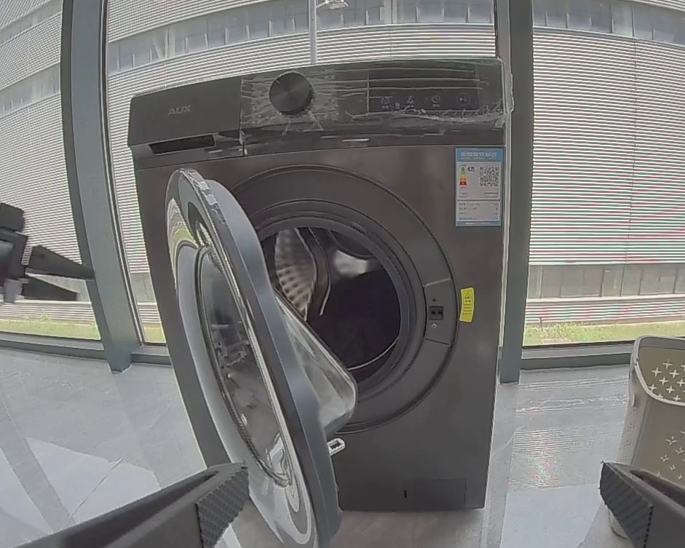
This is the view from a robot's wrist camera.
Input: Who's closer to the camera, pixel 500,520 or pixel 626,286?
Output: Pixel 500,520.
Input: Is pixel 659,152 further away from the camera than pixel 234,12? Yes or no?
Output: No.
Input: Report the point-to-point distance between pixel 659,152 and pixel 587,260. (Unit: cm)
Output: 42.7 cm.
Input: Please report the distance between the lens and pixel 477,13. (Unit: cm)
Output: 95.5 cm.
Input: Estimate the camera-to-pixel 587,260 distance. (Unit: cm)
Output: 105.7 cm.
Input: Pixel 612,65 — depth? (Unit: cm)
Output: 84.7 cm.
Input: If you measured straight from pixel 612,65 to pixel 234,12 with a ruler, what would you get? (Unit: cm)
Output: 120.0 cm.
